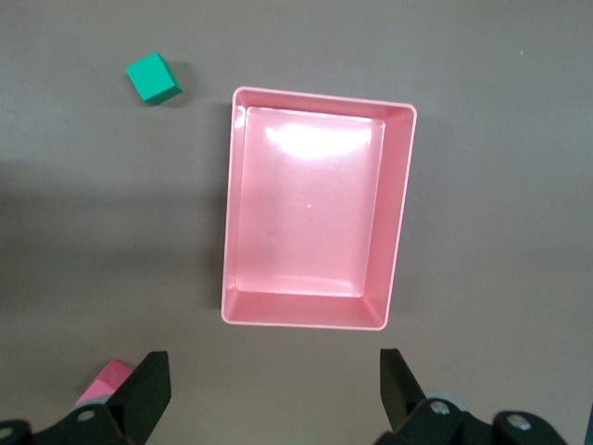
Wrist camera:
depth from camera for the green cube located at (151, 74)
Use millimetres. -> Depth: 480 mm.
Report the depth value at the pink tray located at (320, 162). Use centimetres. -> The pink tray located at (320, 162) sits about 56.7 cm away.
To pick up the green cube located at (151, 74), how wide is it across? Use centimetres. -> Probably around 5.4 cm.
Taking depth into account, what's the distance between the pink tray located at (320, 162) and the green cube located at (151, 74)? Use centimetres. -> About 26.9 cm, straight-line.
